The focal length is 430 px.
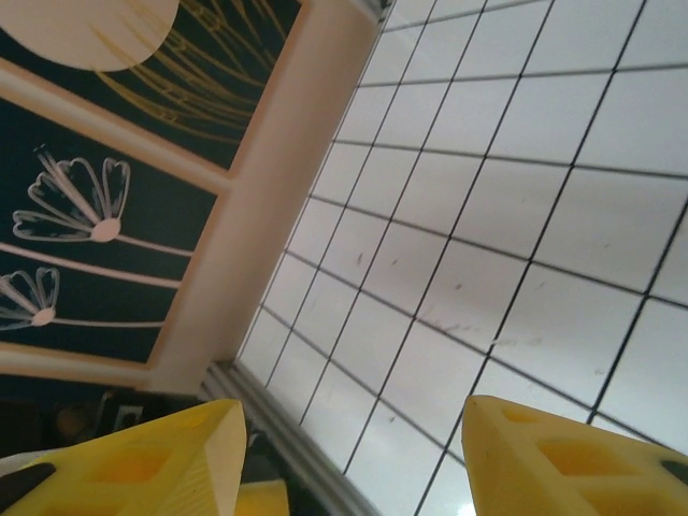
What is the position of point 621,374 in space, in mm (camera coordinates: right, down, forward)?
(216, 87, 327)

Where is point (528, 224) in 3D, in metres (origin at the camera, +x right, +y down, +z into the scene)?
(0.183, -0.038, 0.420)

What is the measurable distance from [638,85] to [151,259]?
65.7 cm

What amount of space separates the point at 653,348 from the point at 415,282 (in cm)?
23.9

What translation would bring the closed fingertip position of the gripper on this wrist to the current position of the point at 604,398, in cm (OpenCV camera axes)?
(20.3, 7.2, 23.7)

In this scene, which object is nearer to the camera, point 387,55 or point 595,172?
point 595,172

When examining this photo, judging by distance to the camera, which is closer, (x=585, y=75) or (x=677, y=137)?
(x=677, y=137)

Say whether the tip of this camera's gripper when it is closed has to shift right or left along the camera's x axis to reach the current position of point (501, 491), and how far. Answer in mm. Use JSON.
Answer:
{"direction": "right", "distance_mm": 25}

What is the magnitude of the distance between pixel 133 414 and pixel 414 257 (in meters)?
0.336

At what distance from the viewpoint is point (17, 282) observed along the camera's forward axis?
56.9 cm

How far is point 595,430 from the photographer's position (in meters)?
0.071

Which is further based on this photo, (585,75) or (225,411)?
(585,75)

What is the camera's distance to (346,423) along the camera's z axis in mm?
507

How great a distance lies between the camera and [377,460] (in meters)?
0.461

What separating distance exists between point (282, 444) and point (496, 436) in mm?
547

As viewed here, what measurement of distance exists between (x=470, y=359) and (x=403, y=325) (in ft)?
0.308

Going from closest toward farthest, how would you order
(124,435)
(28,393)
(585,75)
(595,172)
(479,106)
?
(124,435) → (595,172) → (585,75) → (479,106) → (28,393)

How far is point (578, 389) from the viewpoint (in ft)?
1.130

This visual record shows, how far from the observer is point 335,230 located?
2.081 feet

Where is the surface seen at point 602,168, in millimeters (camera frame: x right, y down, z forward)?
(237, -86, 385)

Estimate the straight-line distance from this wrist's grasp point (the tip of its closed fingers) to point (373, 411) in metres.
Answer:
0.416

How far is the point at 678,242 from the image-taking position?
1.073 ft

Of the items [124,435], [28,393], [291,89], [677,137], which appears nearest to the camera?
[124,435]

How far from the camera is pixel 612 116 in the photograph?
1.287 feet

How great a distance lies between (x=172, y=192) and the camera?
66.0 cm

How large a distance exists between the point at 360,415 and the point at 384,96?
0.463 metres

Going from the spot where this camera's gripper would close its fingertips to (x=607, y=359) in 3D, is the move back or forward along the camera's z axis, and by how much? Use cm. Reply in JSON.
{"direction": "forward", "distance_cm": 24.4}
